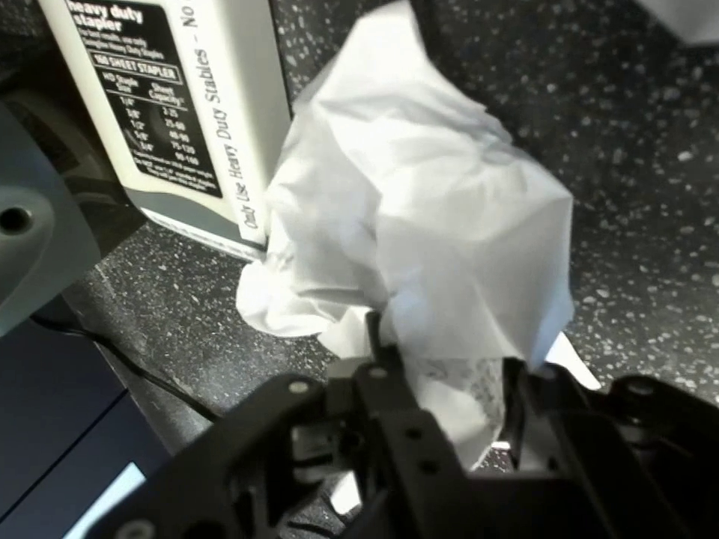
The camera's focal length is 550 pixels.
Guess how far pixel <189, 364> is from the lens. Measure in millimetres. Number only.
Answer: 399
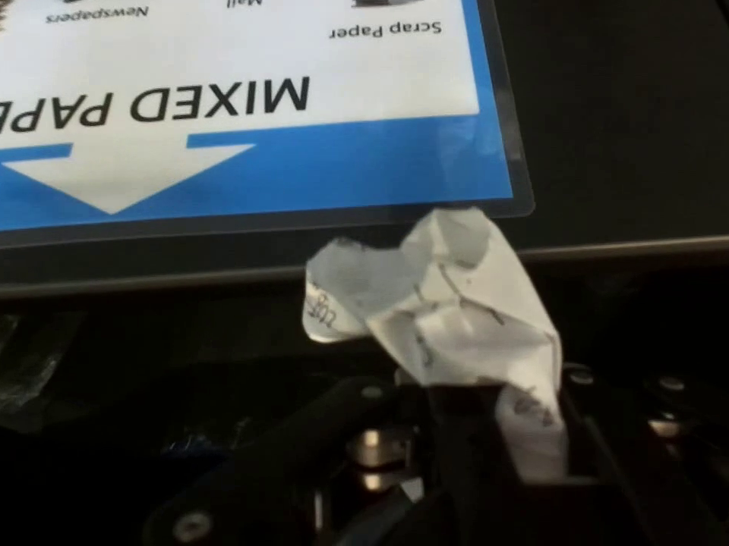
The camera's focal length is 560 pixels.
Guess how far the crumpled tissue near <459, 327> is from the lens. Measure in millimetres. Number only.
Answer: 128
